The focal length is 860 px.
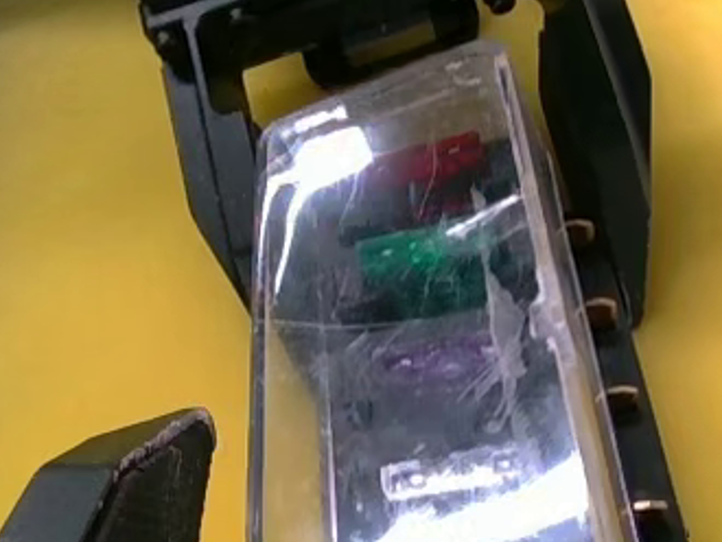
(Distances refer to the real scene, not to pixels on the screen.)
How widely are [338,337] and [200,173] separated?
1.97 inches

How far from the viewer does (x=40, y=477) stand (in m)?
0.075

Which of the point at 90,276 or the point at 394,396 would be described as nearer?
the point at 394,396

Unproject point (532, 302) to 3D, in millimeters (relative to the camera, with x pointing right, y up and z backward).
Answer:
(22, -4, -110)

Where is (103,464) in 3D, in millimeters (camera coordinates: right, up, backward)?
(-23, -18, -77)

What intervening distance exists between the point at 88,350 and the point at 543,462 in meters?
0.096

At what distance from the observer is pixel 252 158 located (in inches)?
6.01

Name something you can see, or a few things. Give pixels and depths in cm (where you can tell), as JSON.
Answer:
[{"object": "fuse box", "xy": [585, 387], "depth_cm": 10.2}, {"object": "clear cover", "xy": [464, 495]}]

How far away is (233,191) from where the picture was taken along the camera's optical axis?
15.1 centimetres

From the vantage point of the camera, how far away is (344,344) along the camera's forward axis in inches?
4.63

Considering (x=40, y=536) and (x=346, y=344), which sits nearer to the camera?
(x=40, y=536)

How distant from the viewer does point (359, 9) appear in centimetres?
17.0

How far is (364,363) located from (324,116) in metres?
0.039

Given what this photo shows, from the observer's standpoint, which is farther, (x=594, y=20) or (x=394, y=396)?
(x=594, y=20)

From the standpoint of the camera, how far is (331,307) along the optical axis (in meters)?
0.121

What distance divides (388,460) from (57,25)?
0.164 meters

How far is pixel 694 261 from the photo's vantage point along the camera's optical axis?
5.25 inches

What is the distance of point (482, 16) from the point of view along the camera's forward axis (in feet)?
0.610
